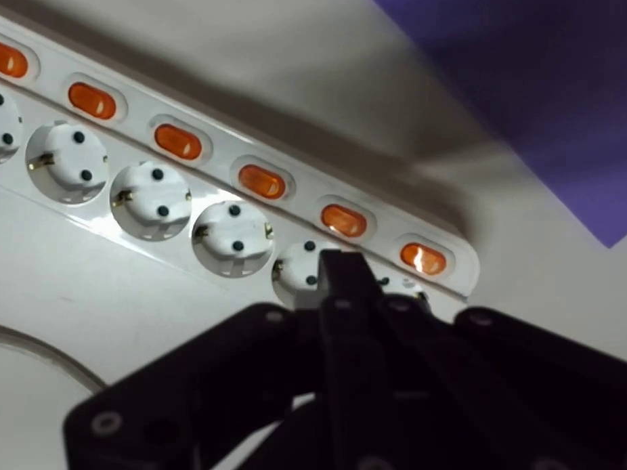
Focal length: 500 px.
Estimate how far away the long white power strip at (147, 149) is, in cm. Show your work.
Actual size ≈ 7.4 cm
Endpoints: (106, 240), (171, 99)
Apparent size = √((171 - 106)² + (240 - 99)²) = 155 px
Depth = focal length · actual size / apparent size = 500 · 7.4 / 155 = 23.9 cm
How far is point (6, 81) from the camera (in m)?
0.22
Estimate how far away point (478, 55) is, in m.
0.24
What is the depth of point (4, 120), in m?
0.24
